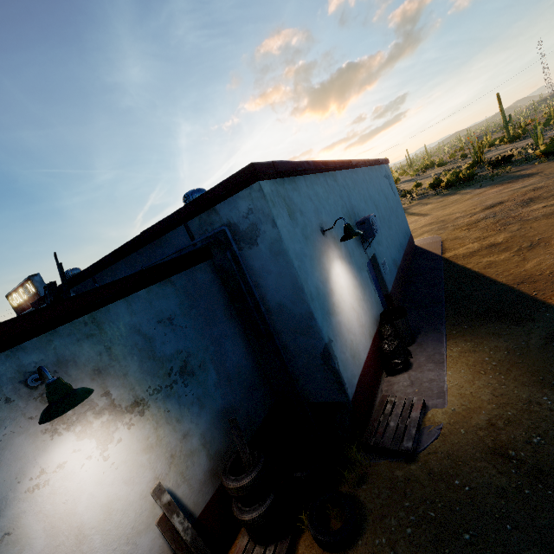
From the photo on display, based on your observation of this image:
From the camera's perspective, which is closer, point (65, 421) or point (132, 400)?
point (65, 421)

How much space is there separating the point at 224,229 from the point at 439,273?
9206 mm

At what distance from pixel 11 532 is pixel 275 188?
491 cm

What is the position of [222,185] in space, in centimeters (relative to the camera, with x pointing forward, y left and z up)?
(442, 86, 146)

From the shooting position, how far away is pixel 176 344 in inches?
166

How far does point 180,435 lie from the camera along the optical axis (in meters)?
3.94

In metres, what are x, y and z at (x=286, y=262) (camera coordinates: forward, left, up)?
(4.46, -0.16, 0.23)

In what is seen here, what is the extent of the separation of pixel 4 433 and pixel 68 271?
343 inches

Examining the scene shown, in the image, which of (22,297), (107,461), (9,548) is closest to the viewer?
(9,548)

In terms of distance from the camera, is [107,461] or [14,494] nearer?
[14,494]

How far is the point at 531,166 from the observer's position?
84.0 feet

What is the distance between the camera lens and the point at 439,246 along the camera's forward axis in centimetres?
1390

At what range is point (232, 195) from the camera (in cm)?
443

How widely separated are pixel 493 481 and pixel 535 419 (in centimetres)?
128

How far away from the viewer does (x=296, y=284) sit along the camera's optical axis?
452 centimetres

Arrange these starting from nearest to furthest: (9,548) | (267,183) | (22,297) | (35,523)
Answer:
1. (9,548)
2. (35,523)
3. (267,183)
4. (22,297)

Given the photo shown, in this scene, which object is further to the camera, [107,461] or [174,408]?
[174,408]

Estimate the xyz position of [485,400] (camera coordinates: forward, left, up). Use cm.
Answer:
(473, -356, -211)

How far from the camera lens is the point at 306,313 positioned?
4629 mm

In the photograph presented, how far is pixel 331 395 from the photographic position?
5.00 meters

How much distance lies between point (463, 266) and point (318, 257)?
8.14 m

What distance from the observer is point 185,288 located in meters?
4.61

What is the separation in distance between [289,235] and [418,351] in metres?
4.59
